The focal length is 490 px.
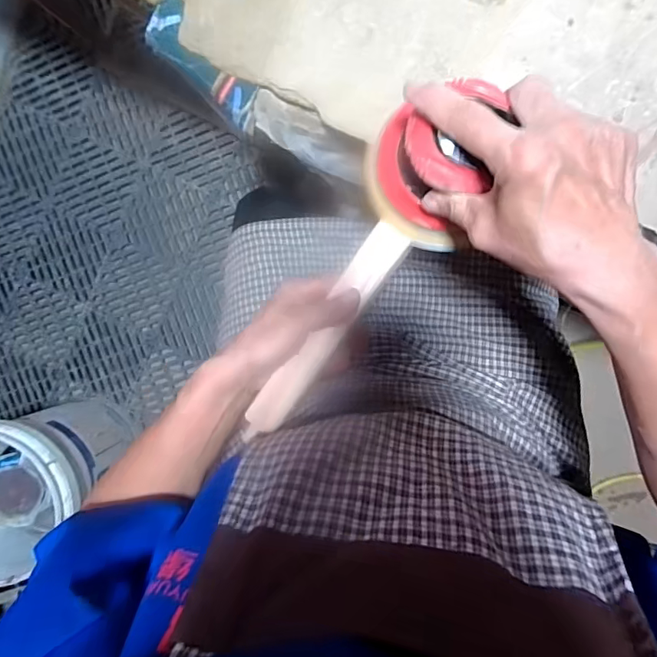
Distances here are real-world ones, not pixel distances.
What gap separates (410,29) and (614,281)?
0.909 feet

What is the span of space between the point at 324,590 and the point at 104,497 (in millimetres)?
205

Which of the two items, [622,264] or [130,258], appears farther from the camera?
[130,258]

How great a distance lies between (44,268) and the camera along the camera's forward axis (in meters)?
1.283

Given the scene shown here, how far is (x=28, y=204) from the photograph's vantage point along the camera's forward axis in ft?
4.179

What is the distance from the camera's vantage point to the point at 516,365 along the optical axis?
0.512 metres

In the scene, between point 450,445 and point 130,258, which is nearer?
point 450,445

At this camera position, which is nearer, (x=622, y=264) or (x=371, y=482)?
(x=622, y=264)

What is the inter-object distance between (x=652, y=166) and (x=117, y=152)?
1.212 m

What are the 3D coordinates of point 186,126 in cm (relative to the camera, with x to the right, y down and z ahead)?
(-34.9, -49.6, 119.6)

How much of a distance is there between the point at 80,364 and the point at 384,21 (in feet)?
3.895

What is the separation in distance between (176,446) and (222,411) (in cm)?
4.4

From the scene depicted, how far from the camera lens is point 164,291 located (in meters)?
1.265

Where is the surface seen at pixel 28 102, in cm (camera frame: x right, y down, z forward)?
(-75.7, -57.1, 123.3)

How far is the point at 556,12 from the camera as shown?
38.2 cm

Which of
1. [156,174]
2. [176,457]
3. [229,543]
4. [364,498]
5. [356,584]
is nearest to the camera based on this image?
[356,584]

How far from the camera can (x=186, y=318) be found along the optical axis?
1.256m

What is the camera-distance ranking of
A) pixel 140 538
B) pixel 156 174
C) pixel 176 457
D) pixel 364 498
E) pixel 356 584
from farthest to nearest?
pixel 156 174
pixel 176 457
pixel 140 538
pixel 364 498
pixel 356 584

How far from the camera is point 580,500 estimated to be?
0.302m

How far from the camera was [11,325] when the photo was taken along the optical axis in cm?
129.6

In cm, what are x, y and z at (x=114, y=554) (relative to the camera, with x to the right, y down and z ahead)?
(-13.2, 13.9, 30.1)

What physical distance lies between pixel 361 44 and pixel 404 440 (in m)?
0.320

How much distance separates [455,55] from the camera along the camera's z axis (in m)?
0.394
